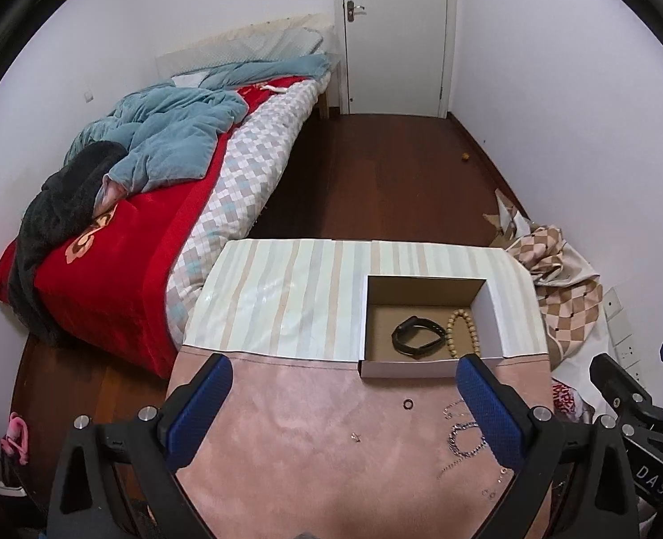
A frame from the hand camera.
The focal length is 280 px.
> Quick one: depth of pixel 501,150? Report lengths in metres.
~1.244 m.
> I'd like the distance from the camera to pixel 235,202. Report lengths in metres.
~0.596 m.
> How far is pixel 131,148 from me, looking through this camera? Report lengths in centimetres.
~73.9 cm.
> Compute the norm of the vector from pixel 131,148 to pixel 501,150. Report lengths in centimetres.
~179.9 cm.
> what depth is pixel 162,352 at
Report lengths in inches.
~18.0 in.
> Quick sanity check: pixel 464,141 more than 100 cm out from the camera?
Yes.
